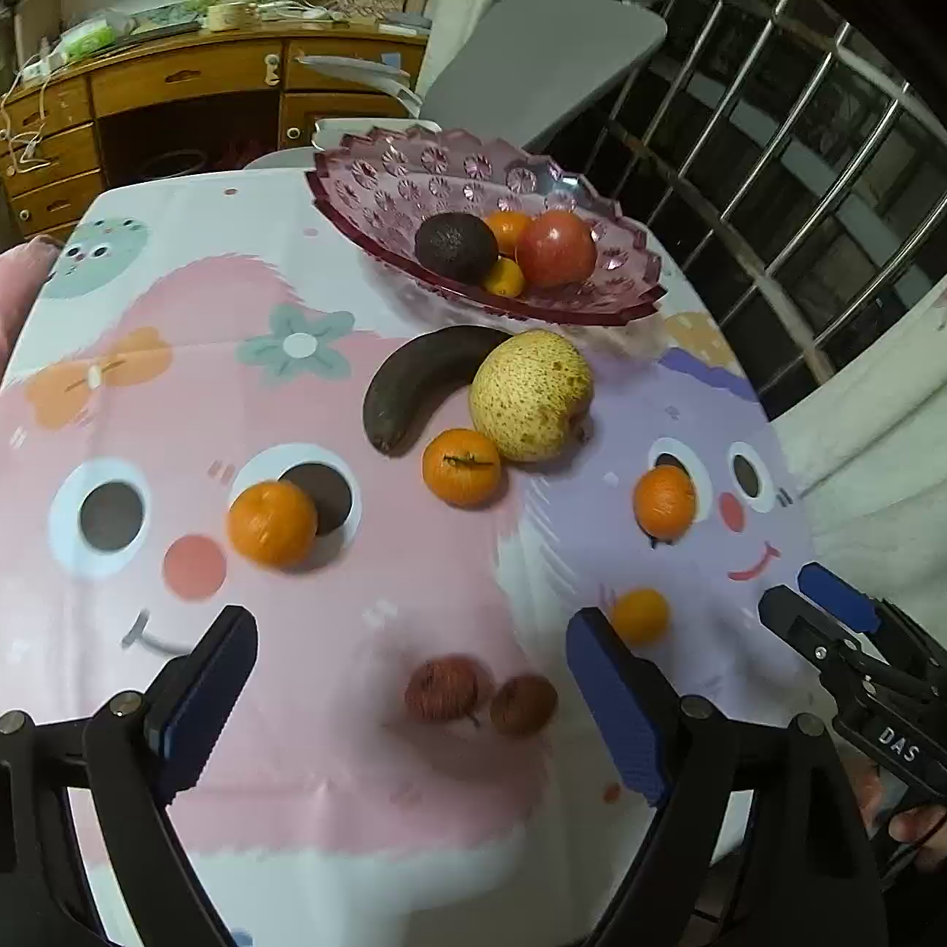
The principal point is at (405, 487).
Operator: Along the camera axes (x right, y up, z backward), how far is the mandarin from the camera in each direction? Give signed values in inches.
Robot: 1.1, 0.5, -8.5
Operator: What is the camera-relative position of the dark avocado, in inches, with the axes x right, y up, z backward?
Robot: 1.3, 6.3, -10.2
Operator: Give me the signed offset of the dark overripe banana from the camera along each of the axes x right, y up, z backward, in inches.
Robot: 0.4, 2.4, -9.5
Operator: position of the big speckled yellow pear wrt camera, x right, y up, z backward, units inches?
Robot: 2.3, 1.9, -8.1
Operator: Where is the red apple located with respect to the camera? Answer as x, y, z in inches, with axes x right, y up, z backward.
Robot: 4.1, 6.8, -10.5
